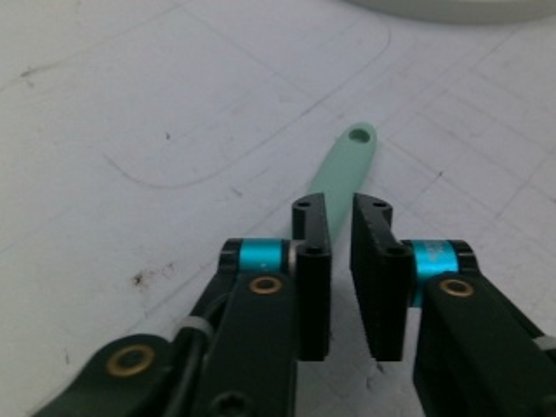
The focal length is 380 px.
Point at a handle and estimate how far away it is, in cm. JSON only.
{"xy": [343, 171], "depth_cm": 11.7}
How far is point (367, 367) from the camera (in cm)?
10.2
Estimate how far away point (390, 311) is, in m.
0.076
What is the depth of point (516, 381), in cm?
4.9
